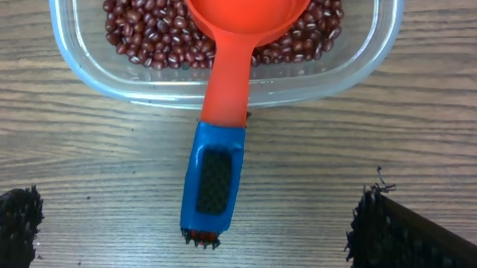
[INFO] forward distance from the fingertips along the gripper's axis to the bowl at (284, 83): 7 cm
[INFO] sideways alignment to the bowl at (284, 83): 4 cm right
